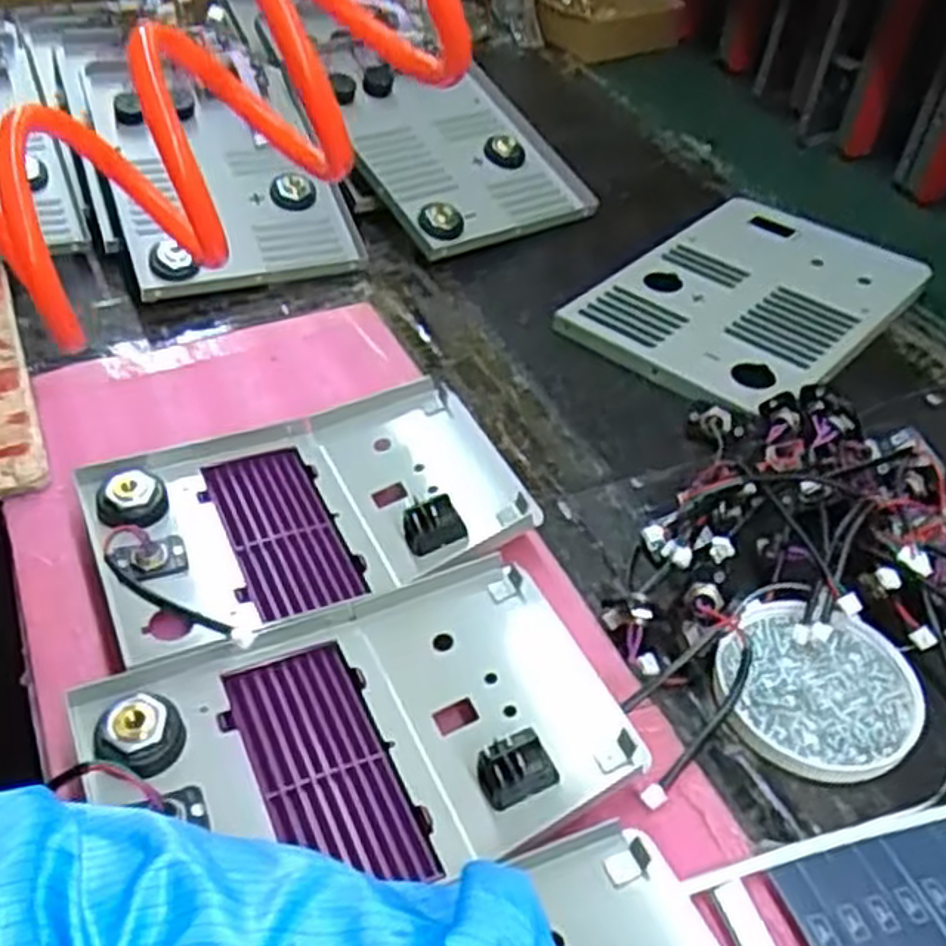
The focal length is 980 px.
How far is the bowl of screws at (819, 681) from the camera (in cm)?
49.2
